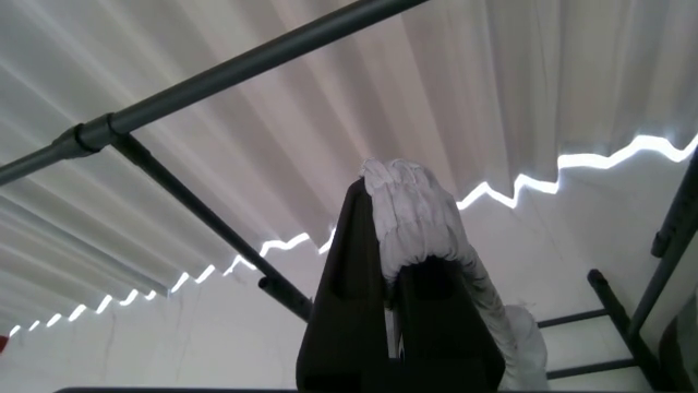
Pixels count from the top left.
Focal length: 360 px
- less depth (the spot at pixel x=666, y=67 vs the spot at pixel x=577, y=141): the spot at pixel x=666, y=67
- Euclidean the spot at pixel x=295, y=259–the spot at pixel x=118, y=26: 1067 millimetres
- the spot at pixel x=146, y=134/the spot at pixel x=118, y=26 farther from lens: the spot at pixel x=146, y=134
